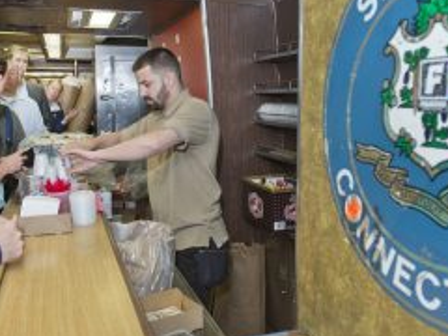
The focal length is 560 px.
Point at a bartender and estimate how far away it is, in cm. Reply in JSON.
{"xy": [172, 167], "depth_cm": 262.3}
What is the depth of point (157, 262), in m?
2.062
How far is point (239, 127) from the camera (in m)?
3.439
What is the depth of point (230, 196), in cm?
344.8
